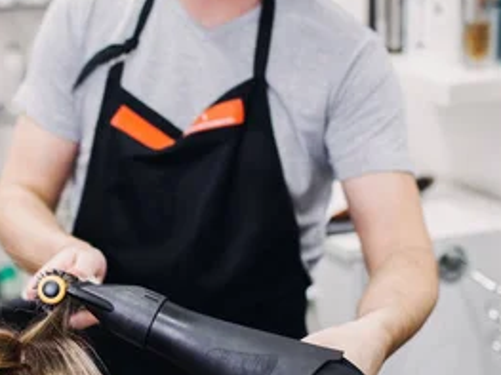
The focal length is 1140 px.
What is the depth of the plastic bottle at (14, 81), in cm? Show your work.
Opposite edges: (11, 45), (11, 110)
Real size ≈ 23.2 cm
Size in the image = 110 - 45 = 65 px
Distance from the camera = focal length · real size / size in the image = 1140 · 23.2 / 65 = 406.9 cm
